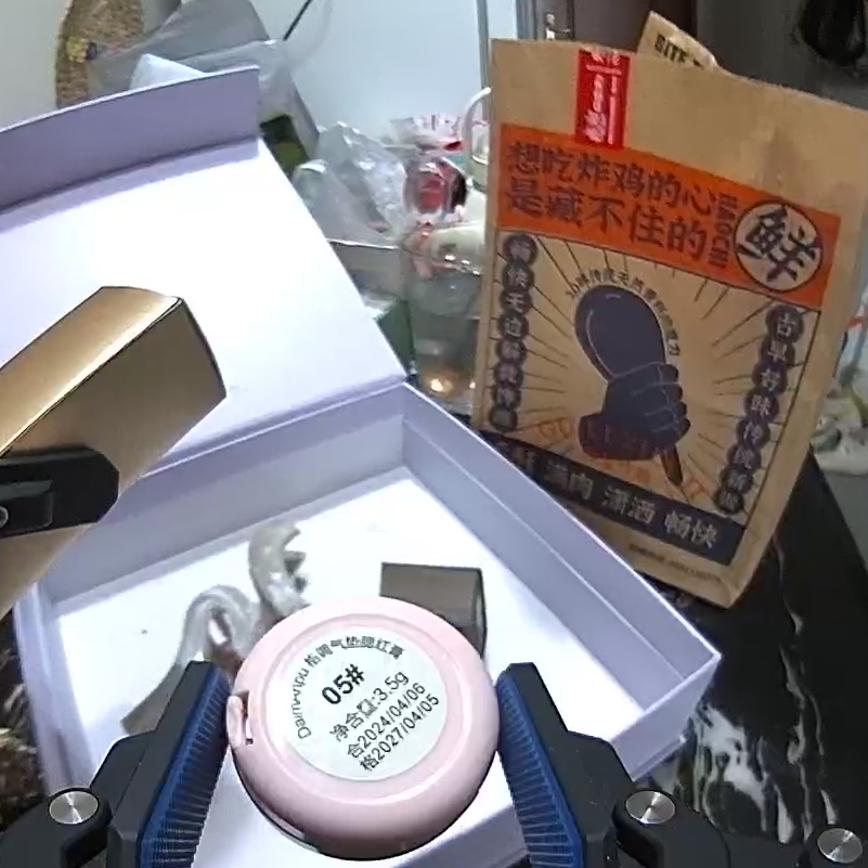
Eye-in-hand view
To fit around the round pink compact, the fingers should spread 46 millimetres.
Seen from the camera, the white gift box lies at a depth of 375 millimetres.
